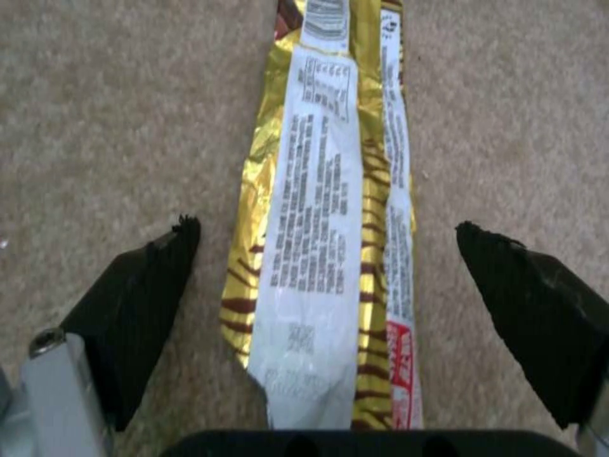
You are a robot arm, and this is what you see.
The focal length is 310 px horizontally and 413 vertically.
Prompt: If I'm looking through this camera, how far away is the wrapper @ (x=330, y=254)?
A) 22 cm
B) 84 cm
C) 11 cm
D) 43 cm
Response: C) 11 cm

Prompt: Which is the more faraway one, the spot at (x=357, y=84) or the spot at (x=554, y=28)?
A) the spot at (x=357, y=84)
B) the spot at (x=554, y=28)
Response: B) the spot at (x=554, y=28)

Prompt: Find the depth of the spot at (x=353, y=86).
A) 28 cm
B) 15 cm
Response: B) 15 cm

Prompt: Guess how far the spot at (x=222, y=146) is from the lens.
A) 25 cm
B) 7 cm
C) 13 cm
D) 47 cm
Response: C) 13 cm

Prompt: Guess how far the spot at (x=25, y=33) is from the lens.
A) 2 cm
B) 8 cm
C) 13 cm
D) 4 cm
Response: C) 13 cm

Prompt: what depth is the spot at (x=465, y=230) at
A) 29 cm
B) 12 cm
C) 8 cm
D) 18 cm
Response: B) 12 cm

